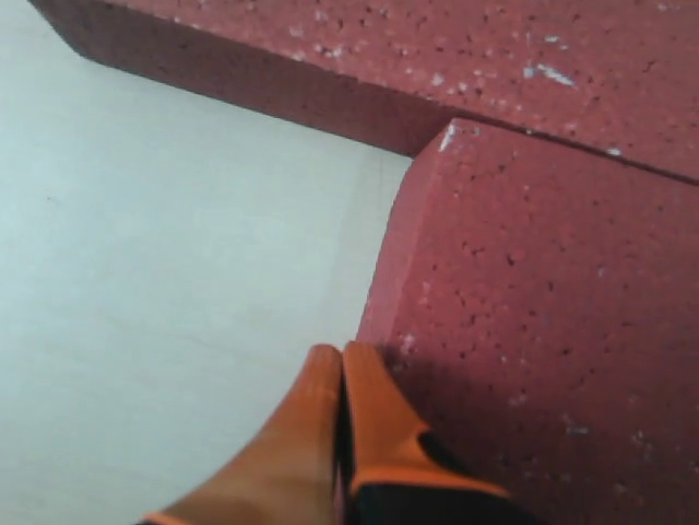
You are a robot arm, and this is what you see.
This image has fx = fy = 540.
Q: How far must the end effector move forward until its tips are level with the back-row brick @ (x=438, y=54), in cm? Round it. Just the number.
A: 3
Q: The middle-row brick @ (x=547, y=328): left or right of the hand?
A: right
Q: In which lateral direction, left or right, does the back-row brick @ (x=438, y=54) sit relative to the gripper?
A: right
